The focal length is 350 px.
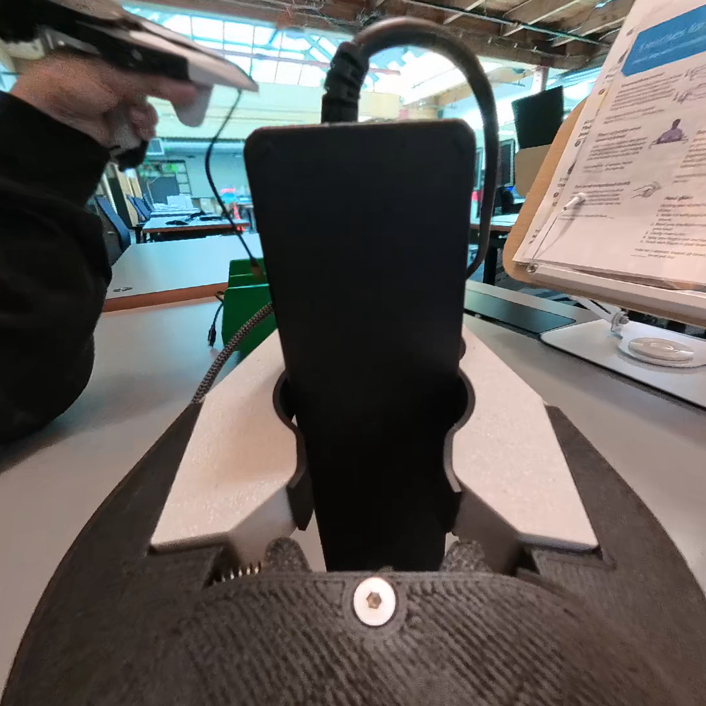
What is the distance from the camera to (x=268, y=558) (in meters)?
0.06

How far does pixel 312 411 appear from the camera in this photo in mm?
96

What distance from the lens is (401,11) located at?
16.205 feet

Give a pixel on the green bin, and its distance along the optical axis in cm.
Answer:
[245,303], 40.6 cm

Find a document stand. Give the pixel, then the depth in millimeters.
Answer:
(537, 197), 433 millimeters

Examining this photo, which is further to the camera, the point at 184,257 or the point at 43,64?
the point at 184,257

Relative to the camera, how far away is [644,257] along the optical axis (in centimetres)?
30.8

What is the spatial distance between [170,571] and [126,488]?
0.02 metres

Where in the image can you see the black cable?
(209, 166)

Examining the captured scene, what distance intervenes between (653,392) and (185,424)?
0.42 metres

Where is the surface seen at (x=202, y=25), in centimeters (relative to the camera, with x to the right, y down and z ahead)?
(-200.5, -442.1, 493.7)

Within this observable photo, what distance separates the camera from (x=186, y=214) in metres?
3.86

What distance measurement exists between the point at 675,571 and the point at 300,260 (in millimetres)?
89

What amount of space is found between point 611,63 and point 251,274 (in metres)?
0.54

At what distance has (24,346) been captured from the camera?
0.30 metres

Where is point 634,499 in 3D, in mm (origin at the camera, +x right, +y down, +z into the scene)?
(54, 28, 64)

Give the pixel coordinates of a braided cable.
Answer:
(231,348)

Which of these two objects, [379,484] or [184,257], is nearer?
[379,484]

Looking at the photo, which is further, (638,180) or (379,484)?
(638,180)

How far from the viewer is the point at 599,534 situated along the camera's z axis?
5.9 cm

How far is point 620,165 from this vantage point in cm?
35.2

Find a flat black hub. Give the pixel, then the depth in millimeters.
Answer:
(363, 275), 81 millimeters
